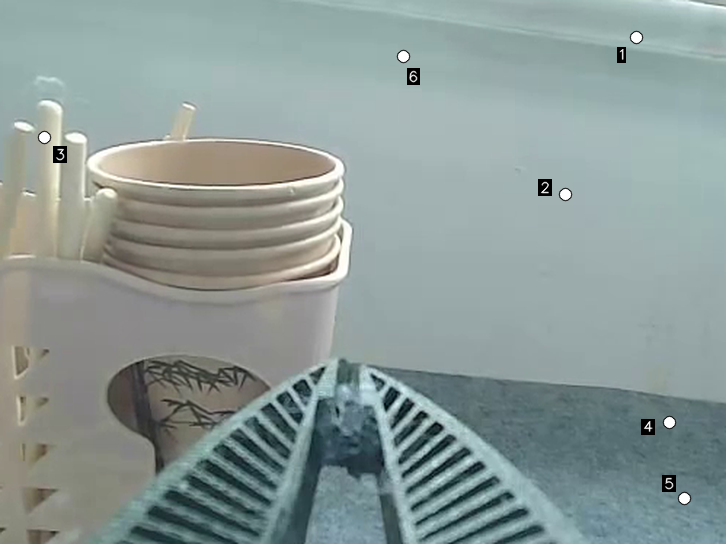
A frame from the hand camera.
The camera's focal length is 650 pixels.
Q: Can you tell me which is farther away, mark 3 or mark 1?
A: mark 1
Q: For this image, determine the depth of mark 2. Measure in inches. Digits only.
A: 17.3
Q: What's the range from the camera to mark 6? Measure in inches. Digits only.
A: 16.4
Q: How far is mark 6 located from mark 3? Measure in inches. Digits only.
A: 11.6
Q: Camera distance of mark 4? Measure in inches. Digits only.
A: 17.6
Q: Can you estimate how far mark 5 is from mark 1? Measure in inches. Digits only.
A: 10.7
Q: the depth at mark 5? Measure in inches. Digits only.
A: 14.5
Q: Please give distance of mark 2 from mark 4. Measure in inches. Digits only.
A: 6.8
